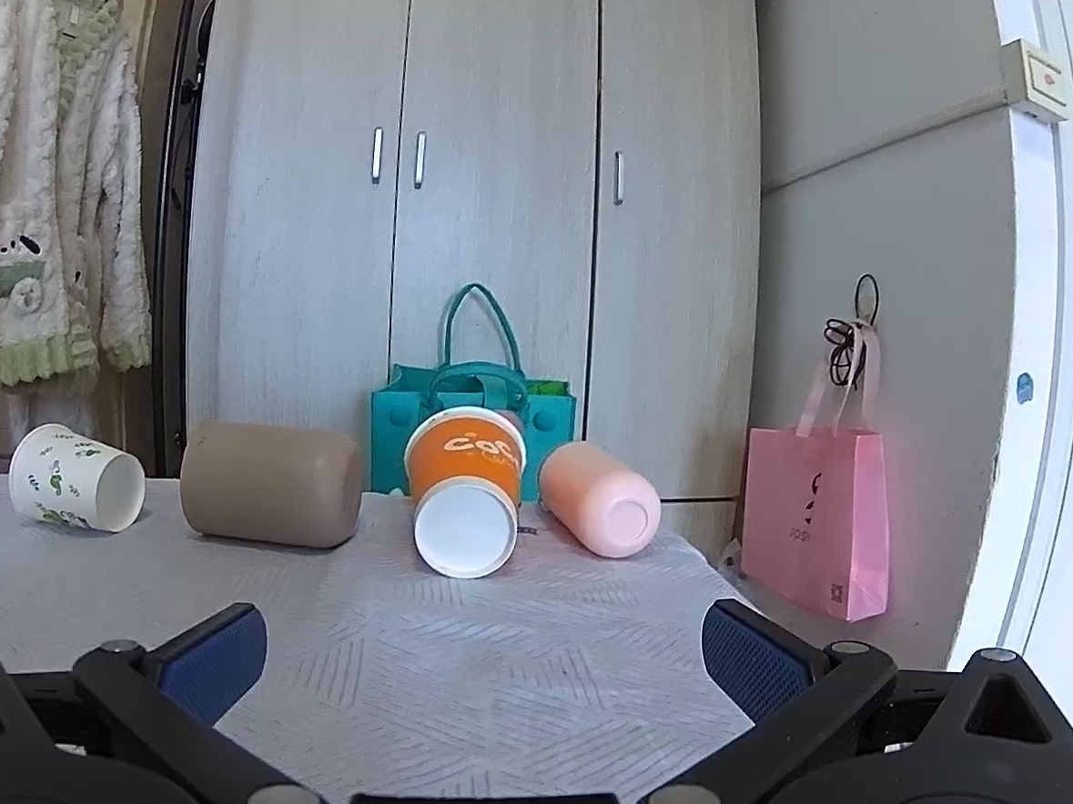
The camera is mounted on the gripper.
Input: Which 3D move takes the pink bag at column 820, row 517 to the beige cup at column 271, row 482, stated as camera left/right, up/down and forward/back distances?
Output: left by 61.9 centimetres, up by 7.3 centimetres, back by 50.2 centimetres
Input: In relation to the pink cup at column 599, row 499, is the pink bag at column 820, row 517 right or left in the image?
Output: right
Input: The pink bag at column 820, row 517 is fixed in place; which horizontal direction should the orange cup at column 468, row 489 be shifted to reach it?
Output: right
